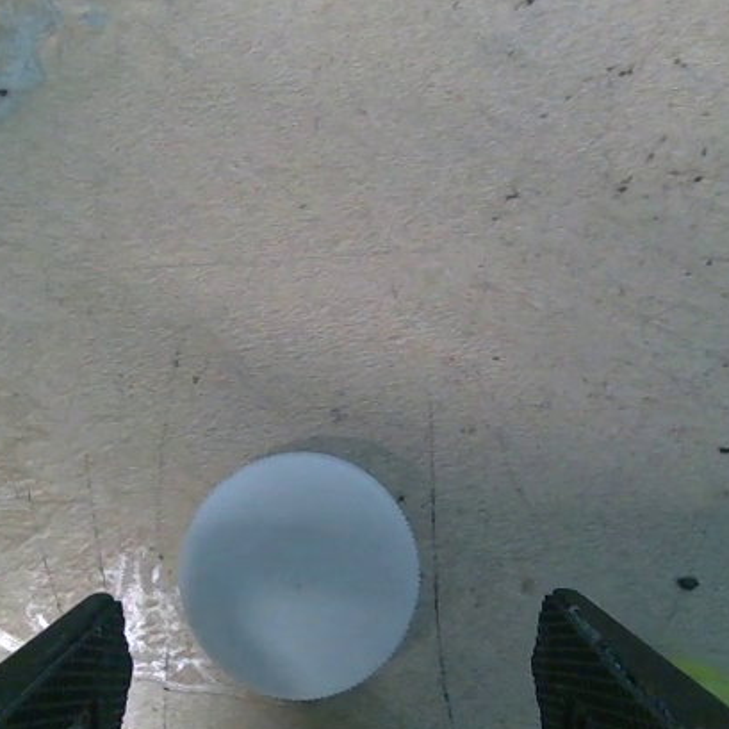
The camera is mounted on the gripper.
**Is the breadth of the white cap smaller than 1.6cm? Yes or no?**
No.

